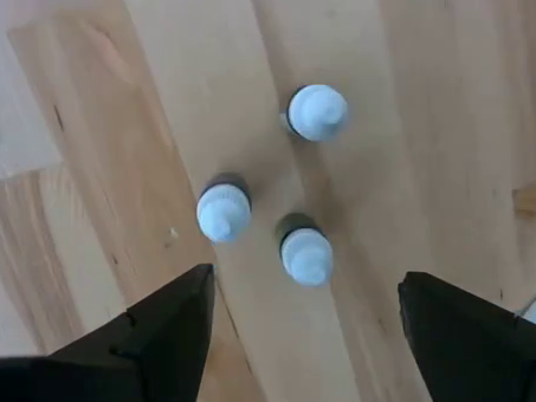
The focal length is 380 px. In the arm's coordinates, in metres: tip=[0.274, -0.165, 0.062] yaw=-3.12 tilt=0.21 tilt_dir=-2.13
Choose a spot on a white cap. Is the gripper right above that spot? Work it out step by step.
White cap: pixel (305, 247)
Where the gripper would land: (302, 267)
Gap right in the picture ≈ 0.001 m
Gap up in the picture ≈ 0.006 m
Picture right, in the arm's axes = (cos(yaw), sin(yaw)) = (cos(-3.12), sin(-3.12)) = (-1.000, -0.022)
Picture up, in the arm's axes = (-sin(yaw), cos(yaw)) = (0.022, -1.000)
Move = gap right × picture right + gap up × picture up = 0.001 × (-1.000, -0.022) + 0.006 × (0.022, -1.000) = (-0.001, -0.006) m
Target = tip + move = (0.274, -0.165) + (-0.001, -0.006) = (0.273, -0.171) m
Distance to move = √((-0.001)² + (-0.006)²) = 0.006 m
Lined up (within 0.02 m)? 0.006 < 0.02, so yes
